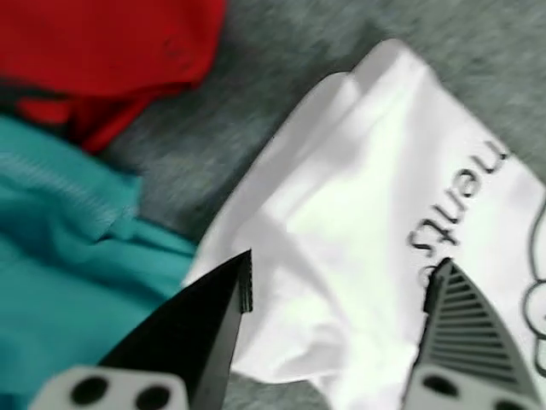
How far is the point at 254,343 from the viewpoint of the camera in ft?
0.576

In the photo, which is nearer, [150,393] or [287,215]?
[150,393]

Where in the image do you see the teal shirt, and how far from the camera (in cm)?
(68, 257), 16.3 cm

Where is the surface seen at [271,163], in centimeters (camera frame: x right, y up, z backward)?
(0.2, 1.7, -17.0)

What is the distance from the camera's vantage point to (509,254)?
0.187 m

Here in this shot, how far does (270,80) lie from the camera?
17.9cm

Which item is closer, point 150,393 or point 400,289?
point 150,393

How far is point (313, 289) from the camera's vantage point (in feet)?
0.565

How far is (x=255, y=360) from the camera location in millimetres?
177

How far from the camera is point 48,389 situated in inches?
2.75

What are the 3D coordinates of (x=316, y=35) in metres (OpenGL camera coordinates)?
(0.024, 0.079, -0.185)

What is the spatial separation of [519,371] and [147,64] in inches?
5.97

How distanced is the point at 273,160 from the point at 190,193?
0.130ft

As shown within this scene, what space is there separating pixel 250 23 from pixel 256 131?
0.163ft

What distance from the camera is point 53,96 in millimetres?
152

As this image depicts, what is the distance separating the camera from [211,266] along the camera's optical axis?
0.170m

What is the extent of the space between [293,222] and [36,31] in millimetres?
123
